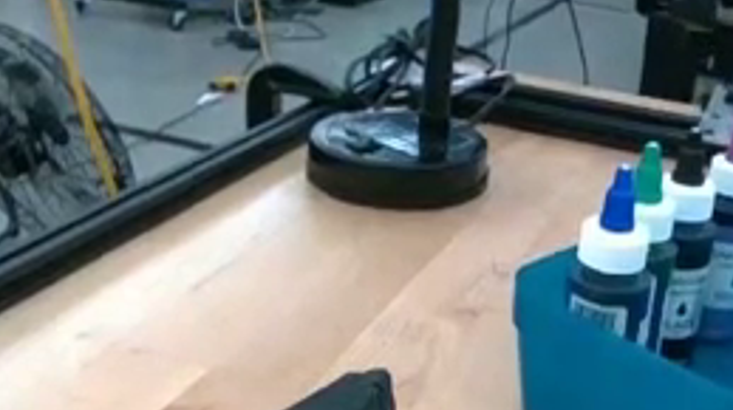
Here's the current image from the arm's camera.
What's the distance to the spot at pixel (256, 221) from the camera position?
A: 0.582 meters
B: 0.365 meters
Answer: A
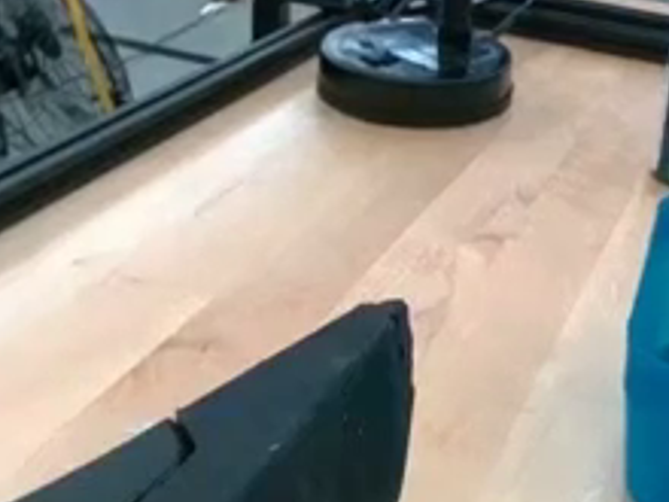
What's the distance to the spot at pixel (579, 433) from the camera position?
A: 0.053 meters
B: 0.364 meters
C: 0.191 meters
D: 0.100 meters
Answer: B
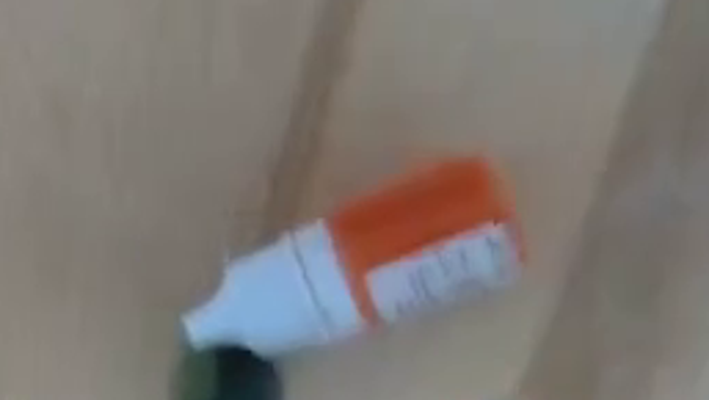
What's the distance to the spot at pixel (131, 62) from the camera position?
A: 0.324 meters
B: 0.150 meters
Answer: B
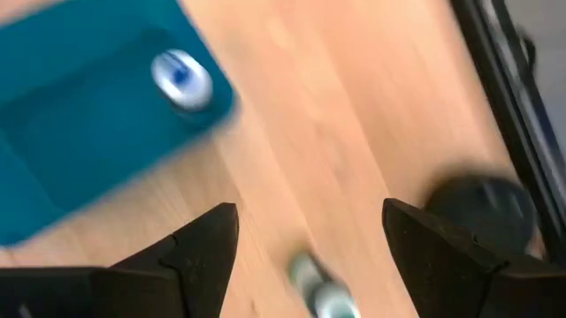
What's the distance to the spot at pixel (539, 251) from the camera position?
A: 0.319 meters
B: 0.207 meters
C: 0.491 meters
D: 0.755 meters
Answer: A
